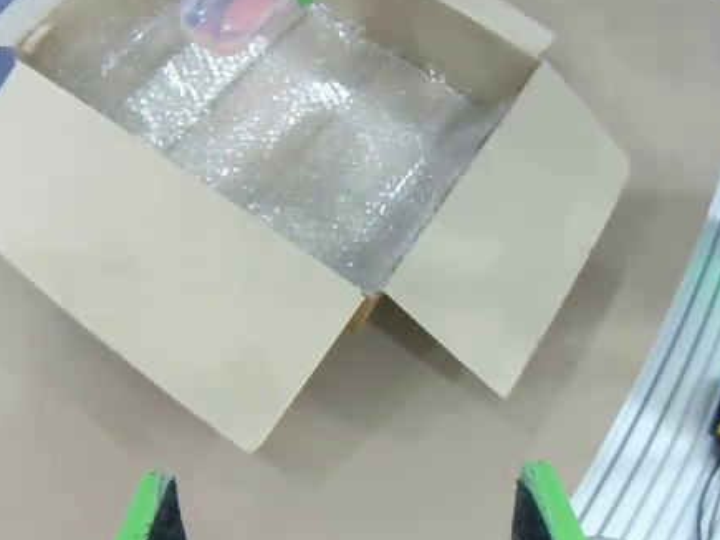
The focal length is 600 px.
**Question:** Find a can and give the pixel.
**Answer:** Can't see any can

